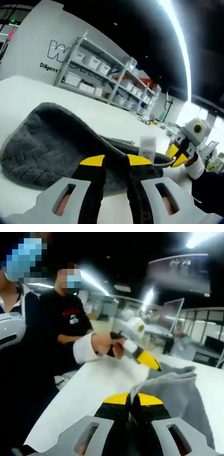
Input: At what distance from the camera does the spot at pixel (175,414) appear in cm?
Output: 13.4 centimeters.
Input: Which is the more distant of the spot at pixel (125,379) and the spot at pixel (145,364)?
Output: The spot at pixel (125,379).
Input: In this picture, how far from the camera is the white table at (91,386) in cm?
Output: 22.5 centimeters.
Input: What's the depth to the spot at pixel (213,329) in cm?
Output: 215.1 centimeters.
